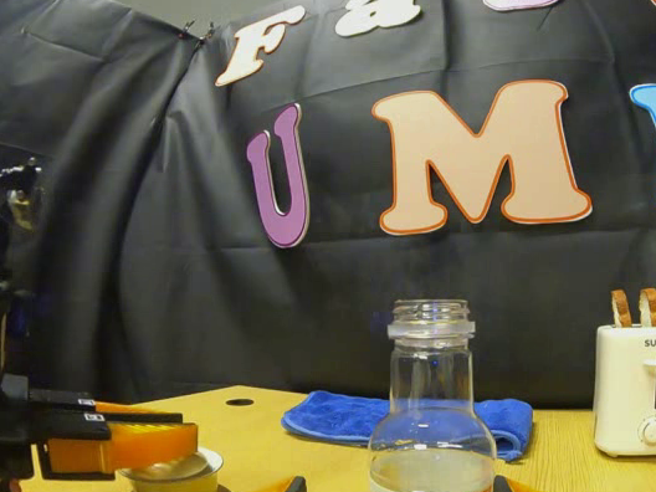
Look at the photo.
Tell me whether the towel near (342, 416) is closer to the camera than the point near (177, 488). no
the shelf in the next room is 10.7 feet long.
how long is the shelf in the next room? it's 10.7 feet long.
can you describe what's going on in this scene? a light wooden table holds a clear bottle, a folded blue cloth, a small bowl-like dish and a white toaster with bread in it. behind it hangs a wrinkled black sheet decorated with big colorful letters. some orange and black gripper parts show at the left and along the bottom edge.
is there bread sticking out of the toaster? yes, slices of bread are poking out of the top.
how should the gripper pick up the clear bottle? grip it gently around the narrower part above the round base and keep it upright, since it has no cap on.
